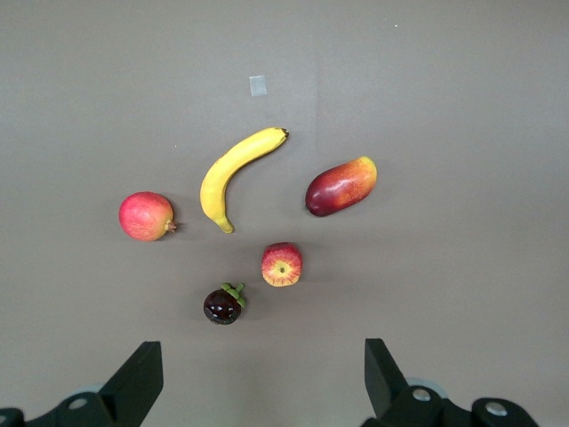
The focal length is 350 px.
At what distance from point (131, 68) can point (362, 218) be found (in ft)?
1.435

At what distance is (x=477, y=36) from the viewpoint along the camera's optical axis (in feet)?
1.701

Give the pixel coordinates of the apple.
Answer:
(281,264)

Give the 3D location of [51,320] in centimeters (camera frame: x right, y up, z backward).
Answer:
(-42.3, -18.5, -61.1)

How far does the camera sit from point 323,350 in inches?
24.10

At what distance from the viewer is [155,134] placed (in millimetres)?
552

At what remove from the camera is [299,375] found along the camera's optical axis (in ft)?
2.040

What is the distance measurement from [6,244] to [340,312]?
1.925ft

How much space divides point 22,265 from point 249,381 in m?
0.447

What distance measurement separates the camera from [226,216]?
0.572m

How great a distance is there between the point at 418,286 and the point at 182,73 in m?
0.521

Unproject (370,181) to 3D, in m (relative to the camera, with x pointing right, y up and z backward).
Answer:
(0.124, 0.053, -0.515)

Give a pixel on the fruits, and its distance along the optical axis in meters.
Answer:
(222, 307), 0.545 meters

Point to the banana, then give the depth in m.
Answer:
(233, 172), 0.530 m

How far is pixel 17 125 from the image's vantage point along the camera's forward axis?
552 mm

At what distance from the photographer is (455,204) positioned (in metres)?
0.563

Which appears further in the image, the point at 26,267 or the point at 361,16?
the point at 26,267

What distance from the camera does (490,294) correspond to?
589 millimetres

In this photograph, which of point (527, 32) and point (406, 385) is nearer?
point (406, 385)

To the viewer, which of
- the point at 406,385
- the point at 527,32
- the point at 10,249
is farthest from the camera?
the point at 10,249
